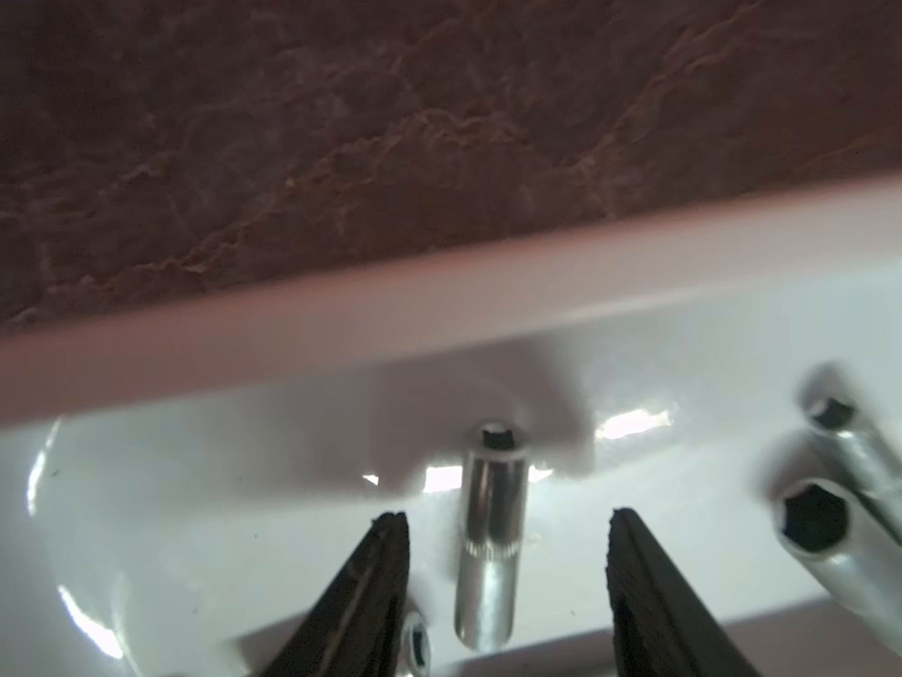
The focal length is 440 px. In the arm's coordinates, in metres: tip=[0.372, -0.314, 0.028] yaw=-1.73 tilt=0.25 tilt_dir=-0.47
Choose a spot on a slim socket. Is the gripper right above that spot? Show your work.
Slim socket: pixel (496, 470)
Going straight down, the gripper lands at: (507, 532)
Error right in the image: about -0.002 m
Error up in the image: about 0.013 m
Image right, in the arm's axes = (cos(yaw), sin(yaw)) = (cos(-1.73), sin(-1.73)) = (-0.159, -0.987)
Image up, in the arm's axes = (-sin(yaw), cos(yaw)) = (0.987, -0.159)
Move = error right * image right + error up * image up = -0.002 * (-0.159, -0.987) + 0.013 * (0.987, -0.159) = (0.013, 0.000) m
New position = tip + move = (0.372, -0.314) + (0.013, 0.000) = (0.385, -0.314) m
Distance to move = sqrt(0.013^2 + 0.000^2) = 0.013 m
Lined up (within 0.02 m)? 0.013 < 0.02, so yes
